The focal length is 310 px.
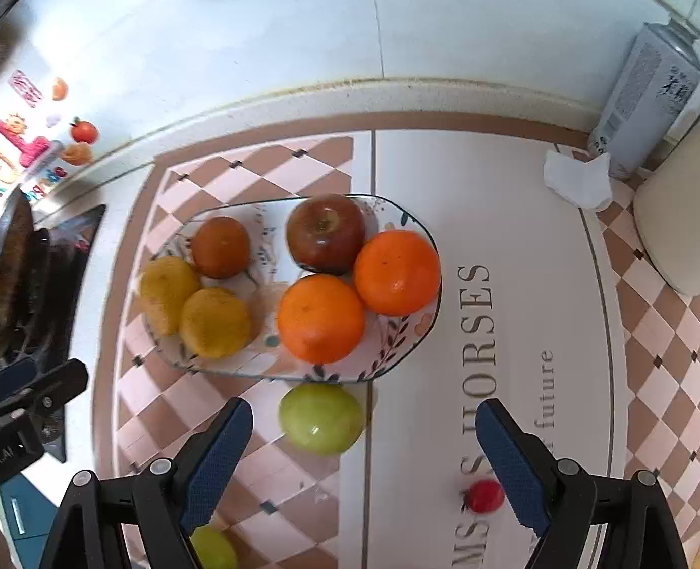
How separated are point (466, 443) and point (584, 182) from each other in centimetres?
29.5

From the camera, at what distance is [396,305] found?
20.6 cm

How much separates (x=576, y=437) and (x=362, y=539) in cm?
20.1

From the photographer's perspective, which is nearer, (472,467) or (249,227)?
(472,467)

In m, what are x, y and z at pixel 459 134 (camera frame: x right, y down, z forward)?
(0.122, -0.175, 0.313)

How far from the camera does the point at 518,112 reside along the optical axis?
304 mm

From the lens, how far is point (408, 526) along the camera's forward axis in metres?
0.187

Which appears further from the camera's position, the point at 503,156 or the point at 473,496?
the point at 503,156

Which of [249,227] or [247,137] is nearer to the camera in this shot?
[249,227]

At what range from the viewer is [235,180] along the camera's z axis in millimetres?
333

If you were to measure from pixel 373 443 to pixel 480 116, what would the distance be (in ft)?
1.229

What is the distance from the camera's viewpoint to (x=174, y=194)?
34.7cm

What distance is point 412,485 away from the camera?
200mm

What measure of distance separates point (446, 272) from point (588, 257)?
15.5 centimetres

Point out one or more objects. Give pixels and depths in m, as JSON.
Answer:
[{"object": "patterned plate", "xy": [418, 338], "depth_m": 0.213}, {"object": "dark red apple", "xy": [324, 232], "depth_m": 0.216}, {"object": "kitchen worktop", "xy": [526, 216], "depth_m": 0.266}, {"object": "red cherry tomato", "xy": [484, 495], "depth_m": 0.169}, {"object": "green apple", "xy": [321, 417], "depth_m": 0.184}]

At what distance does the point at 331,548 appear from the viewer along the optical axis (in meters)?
0.187

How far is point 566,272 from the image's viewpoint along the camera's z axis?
0.787 feet

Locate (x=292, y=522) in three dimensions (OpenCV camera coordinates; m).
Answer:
(-0.050, 0.194, 0.199)
